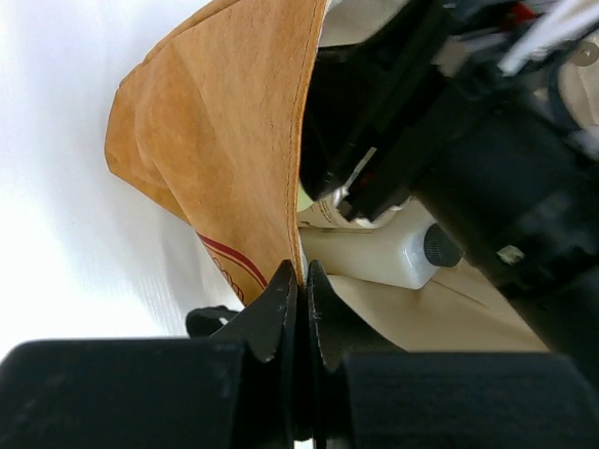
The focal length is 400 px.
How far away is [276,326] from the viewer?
0.086 m

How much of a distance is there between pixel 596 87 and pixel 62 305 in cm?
39.5

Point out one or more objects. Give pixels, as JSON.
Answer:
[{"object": "tan cloth", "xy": [231, 126]}]

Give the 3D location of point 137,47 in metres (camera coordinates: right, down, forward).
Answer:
(-0.142, -0.156, 0.348)

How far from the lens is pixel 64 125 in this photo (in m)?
0.319

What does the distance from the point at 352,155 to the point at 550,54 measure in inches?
2.74

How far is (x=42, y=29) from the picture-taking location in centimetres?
30.9

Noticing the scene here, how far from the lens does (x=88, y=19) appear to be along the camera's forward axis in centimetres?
32.7

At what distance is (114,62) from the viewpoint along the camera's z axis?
1.109 ft

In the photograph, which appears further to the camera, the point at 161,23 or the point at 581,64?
the point at 161,23

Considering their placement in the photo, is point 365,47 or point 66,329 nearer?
point 365,47

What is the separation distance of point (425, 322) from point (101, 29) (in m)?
0.376

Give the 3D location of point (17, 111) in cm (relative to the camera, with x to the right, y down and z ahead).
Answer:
(-21.6, -8.7, 30.2)

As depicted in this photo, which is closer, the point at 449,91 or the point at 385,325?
the point at 449,91

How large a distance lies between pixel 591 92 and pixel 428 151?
16.0 centimetres

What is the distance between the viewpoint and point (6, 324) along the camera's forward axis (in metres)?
0.301

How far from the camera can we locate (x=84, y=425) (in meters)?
0.030

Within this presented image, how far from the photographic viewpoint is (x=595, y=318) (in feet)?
0.391
